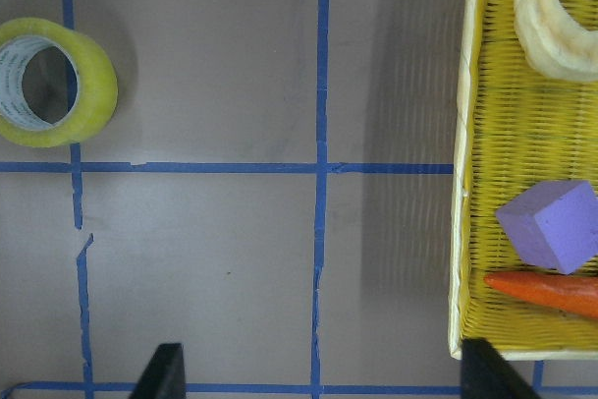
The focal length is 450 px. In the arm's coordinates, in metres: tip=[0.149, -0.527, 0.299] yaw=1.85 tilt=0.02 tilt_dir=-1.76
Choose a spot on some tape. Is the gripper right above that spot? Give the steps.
Tape: pixel (3, 57)
Going straight down, the gripper lands at: (304, 218)
Error right in the picture: about -0.268 m
Error up in the picture: about 0.156 m
Picture right, in the arm's axes = (cos(yaw), sin(yaw)) = (cos(1.85), sin(1.85)) = (-0.276, 0.961)
Picture up, in the arm's axes = (-sin(yaw), cos(yaw)) = (-0.961, -0.276)
Move = error right * picture right + error up * picture up = -0.268 * (-0.276, 0.961) + 0.156 * (-0.961, -0.276) = (-0.076, -0.301) m
Goal = tip + move = (0.149, -0.527) + (-0.076, -0.301) = (0.073, -0.828) m
Length of the move = sqrt((-0.076)^2 + (-0.301)^2) = 0.310 m
Lined up (within 0.02 m)? 0.310 >= 0.02, so no
